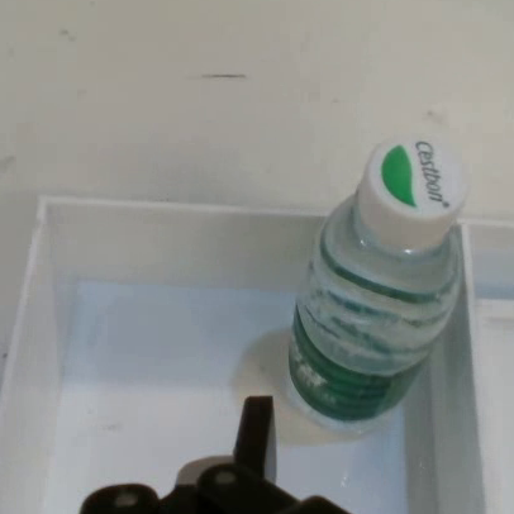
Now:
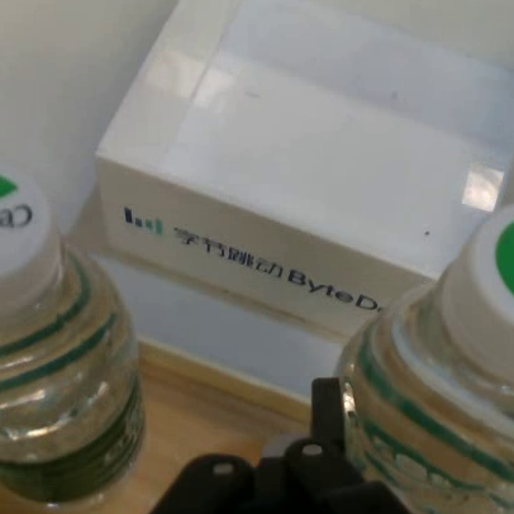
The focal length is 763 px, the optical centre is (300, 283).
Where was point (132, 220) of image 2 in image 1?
out of view
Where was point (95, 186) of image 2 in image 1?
out of view
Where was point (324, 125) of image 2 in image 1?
[197, 421]
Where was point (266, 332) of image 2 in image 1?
out of view
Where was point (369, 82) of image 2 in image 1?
[231, 348]
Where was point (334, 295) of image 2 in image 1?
out of view
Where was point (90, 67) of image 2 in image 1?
out of view
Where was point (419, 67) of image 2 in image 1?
[279, 309]
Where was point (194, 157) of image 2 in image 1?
out of view
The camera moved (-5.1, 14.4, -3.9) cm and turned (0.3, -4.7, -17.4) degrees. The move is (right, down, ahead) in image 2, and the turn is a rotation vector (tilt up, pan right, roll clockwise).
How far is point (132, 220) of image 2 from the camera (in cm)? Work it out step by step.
Same point in image 1: out of view, so can't triangulate
Depth by eye ≈ 35.1 cm
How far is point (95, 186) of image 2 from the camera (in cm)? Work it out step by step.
Same point in image 1: out of view, so can't triangulate
Depth by eye ≈ 39.0 cm
